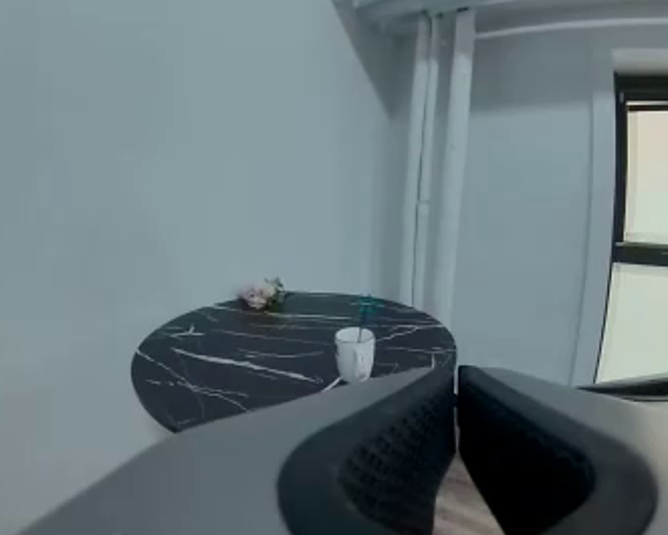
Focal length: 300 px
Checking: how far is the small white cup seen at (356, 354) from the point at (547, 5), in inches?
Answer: 66.5 inches
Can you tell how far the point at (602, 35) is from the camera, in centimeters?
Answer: 74.9 centimeters
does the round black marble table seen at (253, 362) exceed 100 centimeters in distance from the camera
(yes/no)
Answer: No
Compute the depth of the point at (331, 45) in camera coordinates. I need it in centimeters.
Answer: 124.7 centimeters
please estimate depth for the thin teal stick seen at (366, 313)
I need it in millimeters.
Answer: 1036 millimeters
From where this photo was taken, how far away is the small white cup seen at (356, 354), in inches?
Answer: 23.3 inches
